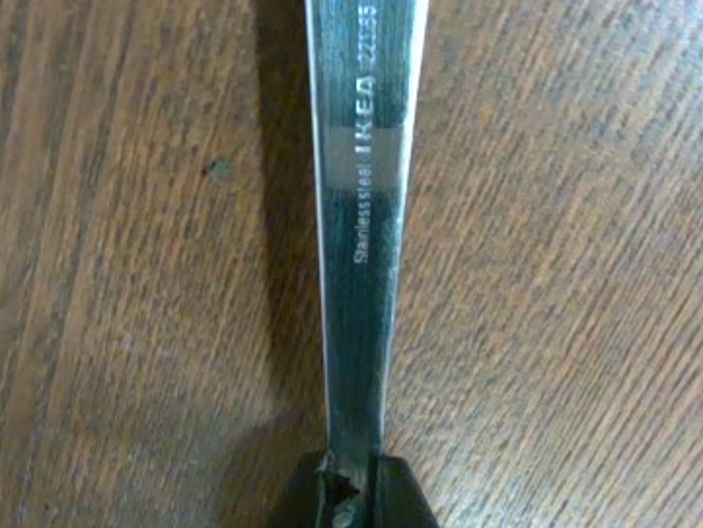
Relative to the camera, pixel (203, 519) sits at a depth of 10.9 cm.
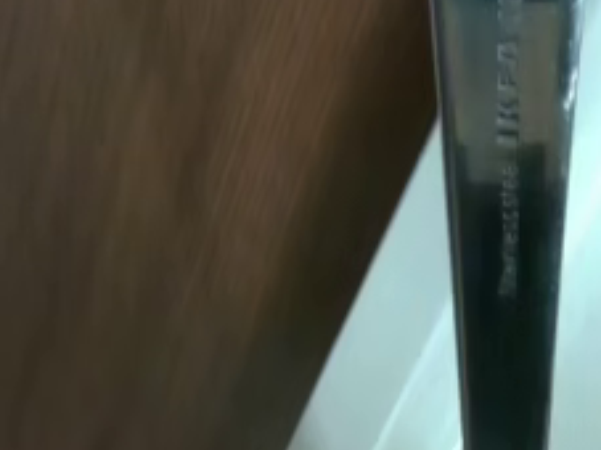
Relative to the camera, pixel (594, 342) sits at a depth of 21.2 cm.
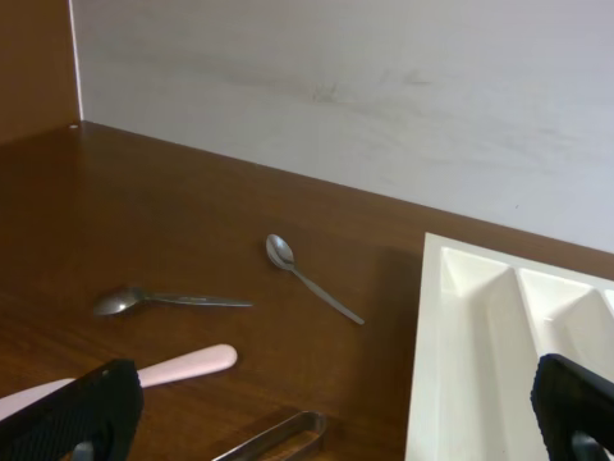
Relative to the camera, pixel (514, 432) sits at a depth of 27.7 cm.
